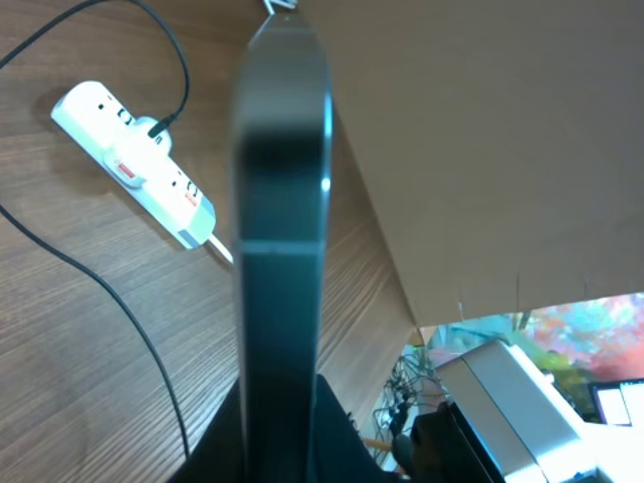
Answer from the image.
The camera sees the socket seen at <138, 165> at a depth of 407 mm.
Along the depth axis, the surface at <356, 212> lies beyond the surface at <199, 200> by 382 mm.
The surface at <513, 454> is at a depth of 121 mm.
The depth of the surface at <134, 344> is 416 mm.
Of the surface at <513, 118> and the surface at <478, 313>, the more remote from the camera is the surface at <478, 313>.
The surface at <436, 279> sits 950 mm from the camera.
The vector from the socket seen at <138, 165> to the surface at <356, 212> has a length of 539 mm.
